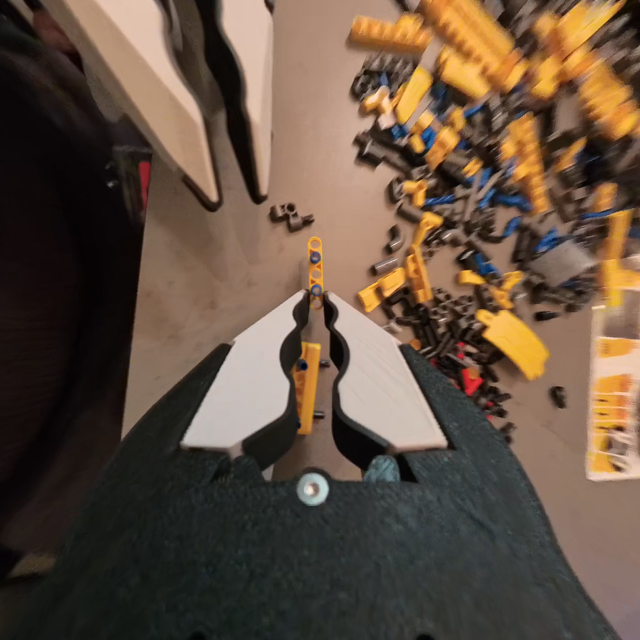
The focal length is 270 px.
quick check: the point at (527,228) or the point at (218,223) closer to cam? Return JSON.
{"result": "point at (218,223)"}
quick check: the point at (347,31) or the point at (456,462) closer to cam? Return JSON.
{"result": "point at (456,462)"}
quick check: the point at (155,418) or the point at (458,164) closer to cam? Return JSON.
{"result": "point at (155,418)"}
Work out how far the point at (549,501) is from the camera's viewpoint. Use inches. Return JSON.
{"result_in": 8.3}
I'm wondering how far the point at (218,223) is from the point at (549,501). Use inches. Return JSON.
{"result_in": 12.5}
